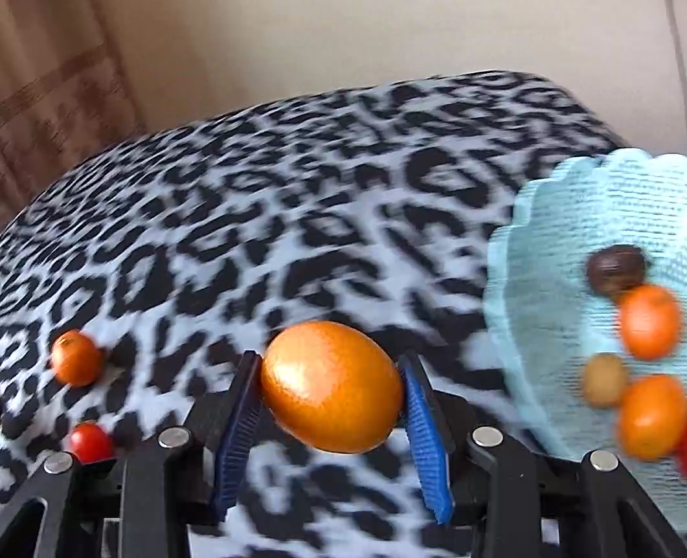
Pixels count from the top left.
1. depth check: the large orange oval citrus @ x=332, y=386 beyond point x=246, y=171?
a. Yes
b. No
b
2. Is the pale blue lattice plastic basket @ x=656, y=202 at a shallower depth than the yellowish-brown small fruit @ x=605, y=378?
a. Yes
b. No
b
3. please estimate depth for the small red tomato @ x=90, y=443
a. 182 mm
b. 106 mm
a
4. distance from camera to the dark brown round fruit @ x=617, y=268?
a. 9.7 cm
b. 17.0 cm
b
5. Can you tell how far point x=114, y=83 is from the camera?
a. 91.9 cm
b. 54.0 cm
a
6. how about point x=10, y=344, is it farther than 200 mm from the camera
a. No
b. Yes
b
